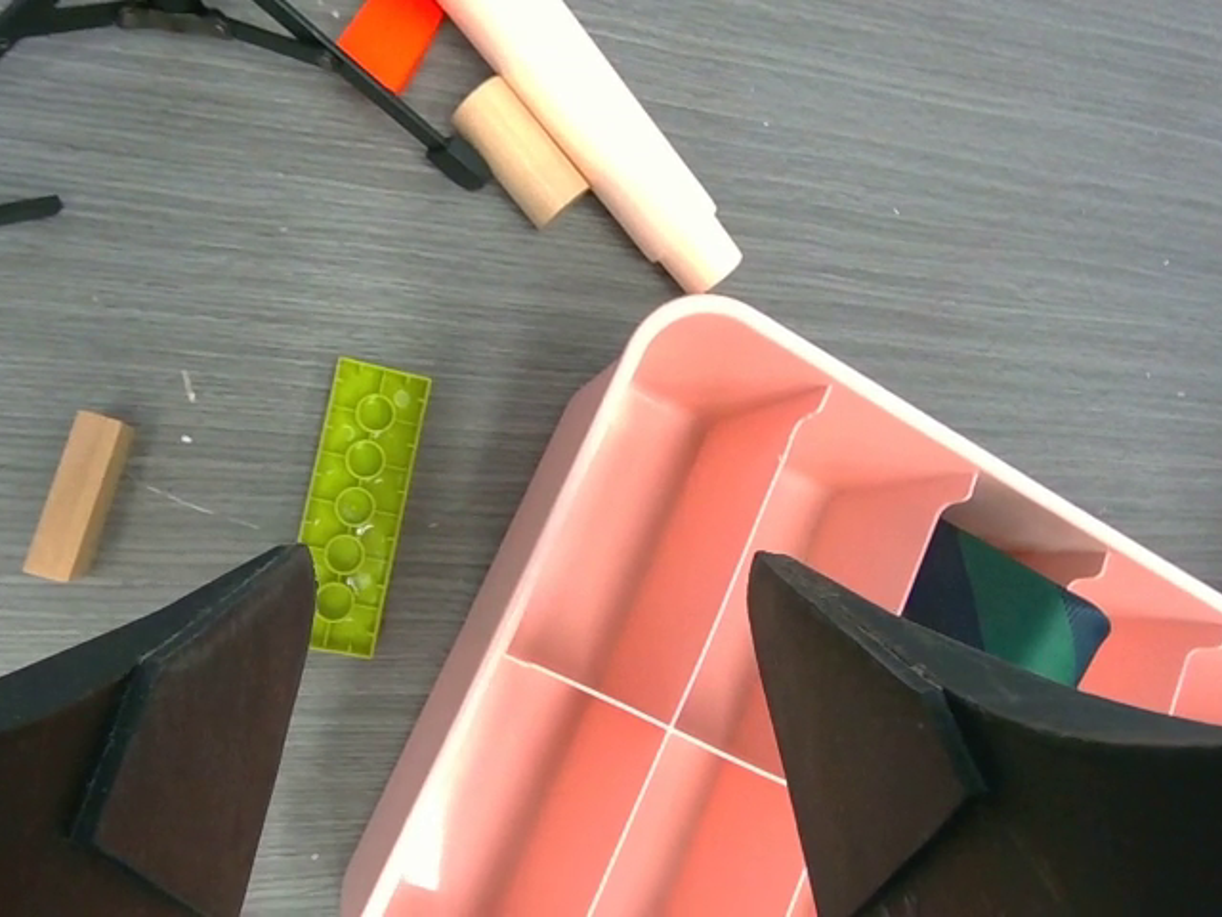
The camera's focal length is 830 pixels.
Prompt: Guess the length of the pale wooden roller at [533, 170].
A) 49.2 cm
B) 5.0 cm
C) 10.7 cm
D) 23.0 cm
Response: B) 5.0 cm

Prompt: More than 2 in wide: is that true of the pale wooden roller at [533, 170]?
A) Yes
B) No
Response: B) No

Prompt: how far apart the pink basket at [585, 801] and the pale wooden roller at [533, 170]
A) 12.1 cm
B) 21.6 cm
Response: B) 21.6 cm

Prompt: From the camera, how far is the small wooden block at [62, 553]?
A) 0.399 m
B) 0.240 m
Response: B) 0.240 m

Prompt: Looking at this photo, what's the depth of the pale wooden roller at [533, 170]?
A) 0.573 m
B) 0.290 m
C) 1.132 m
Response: B) 0.290 m

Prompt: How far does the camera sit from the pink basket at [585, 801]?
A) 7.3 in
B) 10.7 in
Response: B) 10.7 in

